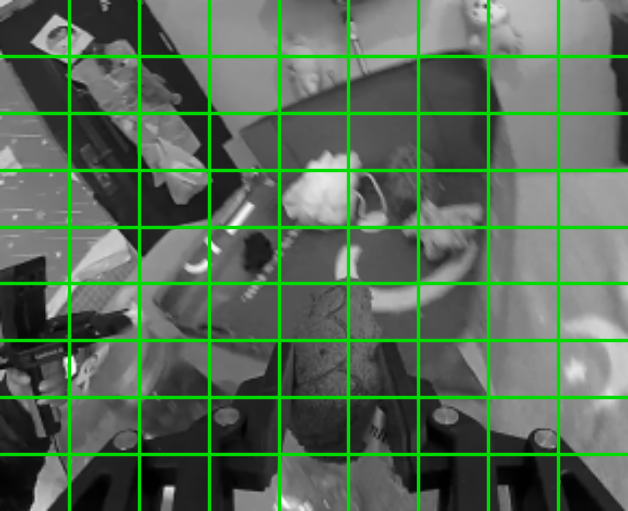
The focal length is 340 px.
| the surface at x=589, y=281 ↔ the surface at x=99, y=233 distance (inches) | 59 |
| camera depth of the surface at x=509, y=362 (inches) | 7 |
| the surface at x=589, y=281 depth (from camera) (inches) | 7 |
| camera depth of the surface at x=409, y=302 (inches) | 10 |
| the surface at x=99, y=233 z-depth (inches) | 47 |
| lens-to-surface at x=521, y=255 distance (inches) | 9 |
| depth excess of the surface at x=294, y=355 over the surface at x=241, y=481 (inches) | 2 |
